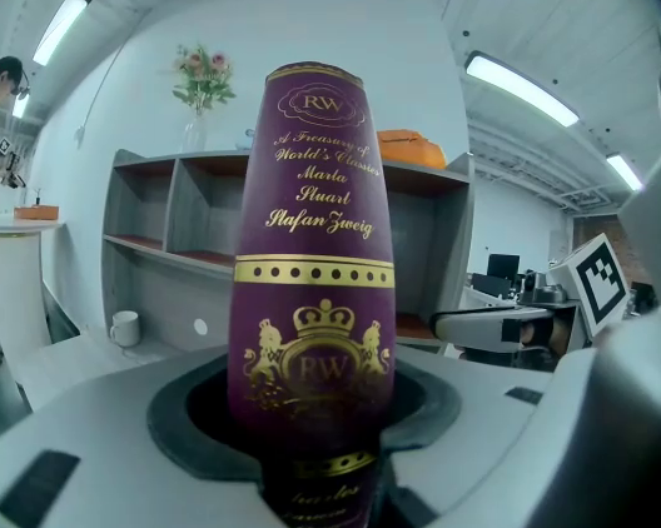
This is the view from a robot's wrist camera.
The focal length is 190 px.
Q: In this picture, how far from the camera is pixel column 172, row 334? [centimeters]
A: 47.6 centimeters.
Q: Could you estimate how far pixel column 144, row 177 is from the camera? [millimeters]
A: 397 millimeters.
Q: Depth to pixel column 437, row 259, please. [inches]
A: 14.9 inches.
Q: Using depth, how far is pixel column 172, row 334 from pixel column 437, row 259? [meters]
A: 0.774 meters.
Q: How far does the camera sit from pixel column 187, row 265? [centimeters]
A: 43.2 centimeters.
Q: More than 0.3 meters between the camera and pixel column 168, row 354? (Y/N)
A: Y.
